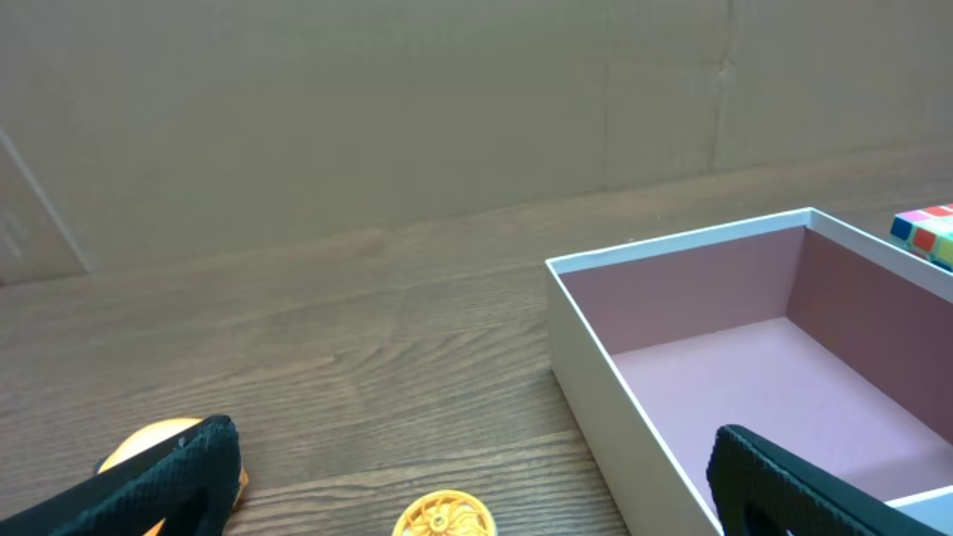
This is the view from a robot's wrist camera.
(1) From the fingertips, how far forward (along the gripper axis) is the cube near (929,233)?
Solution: 10.1 inches.
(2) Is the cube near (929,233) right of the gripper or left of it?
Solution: Right.
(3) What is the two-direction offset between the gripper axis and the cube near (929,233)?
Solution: 13.0 inches right and 2.3 inches down.
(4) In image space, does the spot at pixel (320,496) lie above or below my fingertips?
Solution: Below.
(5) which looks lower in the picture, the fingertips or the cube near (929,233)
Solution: The fingertips.
